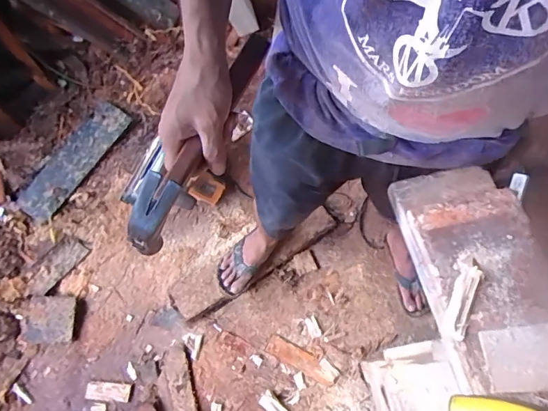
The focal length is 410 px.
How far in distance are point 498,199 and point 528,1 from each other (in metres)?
0.29

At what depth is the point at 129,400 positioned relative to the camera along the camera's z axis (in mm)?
1121

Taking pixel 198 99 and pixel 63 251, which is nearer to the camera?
pixel 198 99

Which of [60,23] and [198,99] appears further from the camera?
[60,23]

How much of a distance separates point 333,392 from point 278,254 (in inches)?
15.62

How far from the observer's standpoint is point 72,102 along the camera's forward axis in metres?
1.31

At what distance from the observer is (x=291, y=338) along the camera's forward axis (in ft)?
3.80

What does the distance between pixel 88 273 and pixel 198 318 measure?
1.158ft

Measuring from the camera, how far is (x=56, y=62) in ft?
4.38

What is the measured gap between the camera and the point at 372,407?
1.08 m

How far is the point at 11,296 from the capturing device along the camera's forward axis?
118.8 centimetres

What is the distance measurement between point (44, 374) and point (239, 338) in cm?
55.0

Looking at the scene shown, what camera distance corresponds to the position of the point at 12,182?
4.033 feet

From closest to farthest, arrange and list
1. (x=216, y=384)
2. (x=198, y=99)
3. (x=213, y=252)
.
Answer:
(x=198, y=99), (x=216, y=384), (x=213, y=252)

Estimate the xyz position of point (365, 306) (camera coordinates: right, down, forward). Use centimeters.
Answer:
(27.6, 30.4, 123.7)

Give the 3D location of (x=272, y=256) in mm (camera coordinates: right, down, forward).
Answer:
(-3, 144, 1182)

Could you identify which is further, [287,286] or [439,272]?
[287,286]

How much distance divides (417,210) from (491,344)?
16.4 cm

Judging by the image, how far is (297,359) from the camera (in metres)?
1.13

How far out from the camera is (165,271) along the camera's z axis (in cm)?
121.4

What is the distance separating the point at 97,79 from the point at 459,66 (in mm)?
1278

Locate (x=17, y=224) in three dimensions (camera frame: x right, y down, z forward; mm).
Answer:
(-755, 57, 1228)

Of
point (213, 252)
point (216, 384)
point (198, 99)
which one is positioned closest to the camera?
point (198, 99)
